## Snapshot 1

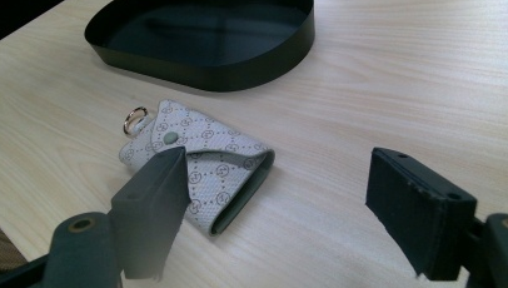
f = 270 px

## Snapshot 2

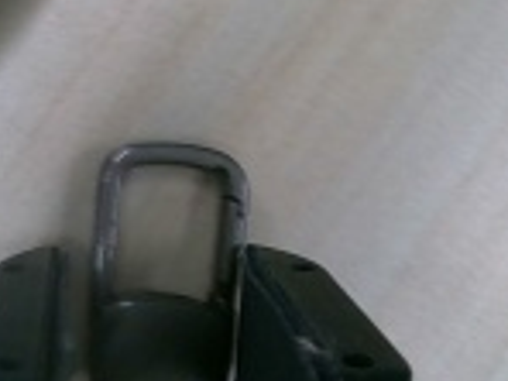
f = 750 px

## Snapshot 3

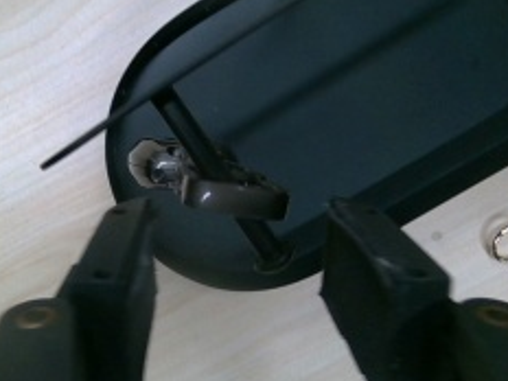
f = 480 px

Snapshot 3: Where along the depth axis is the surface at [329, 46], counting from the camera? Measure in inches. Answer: Roughly 10.6 inches.
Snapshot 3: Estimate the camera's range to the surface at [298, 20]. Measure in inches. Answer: Around 10.4 inches.
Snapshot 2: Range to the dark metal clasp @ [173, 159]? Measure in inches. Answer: The camera is 4.2 inches from the dark metal clasp @ [173, 159].
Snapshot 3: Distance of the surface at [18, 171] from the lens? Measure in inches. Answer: 9.9 inches, roughly.
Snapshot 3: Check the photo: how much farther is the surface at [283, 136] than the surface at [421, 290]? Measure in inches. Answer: The surface at [283, 136] is farther by 7.8 inches.
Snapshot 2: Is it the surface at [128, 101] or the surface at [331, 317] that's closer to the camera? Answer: The surface at [331, 317] is the nearer one.
